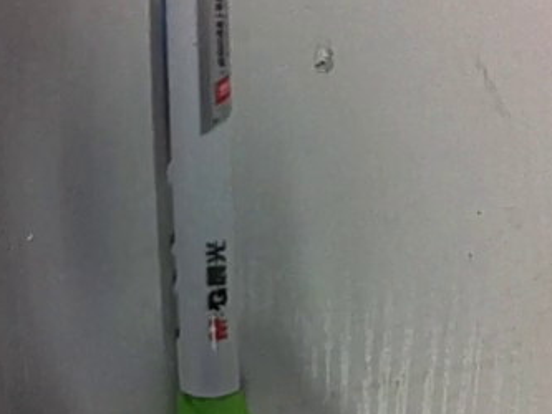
Quick one: depth of the surface at 227,355?
(a) 5.3 centimeters
(b) 15.6 centimeters
(c) 9.1 centimeters
c
Quick one: depth of the surface at 171,63?
(a) 6.5 centimeters
(b) 9.1 centimeters
(c) 12.7 centimeters
(d) 4.6 centimeters
b
Quick one: depth of the surface at 169,123?
(a) 9.2 centimeters
(b) 4.2 centimeters
(c) 1.9 centimeters
a
Quick one: depth of the surface at 405,401?
(a) 21.0 centimeters
(b) 10.9 centimeters
b
Quick one: depth of the surface at 284,75?
(a) 45.3 centimeters
(b) 9.8 centimeters
(c) 21.1 centimeters
b
Quick one: depth of the surface at 57,401?
(a) 8.8 centimeters
(b) 4.3 centimeters
a
please estimate depth for the surface at 549,293
(a) 12.0 centimeters
(b) 16.9 centimeters
(c) 33.5 centimeters
(d) 23.8 centimeters
a
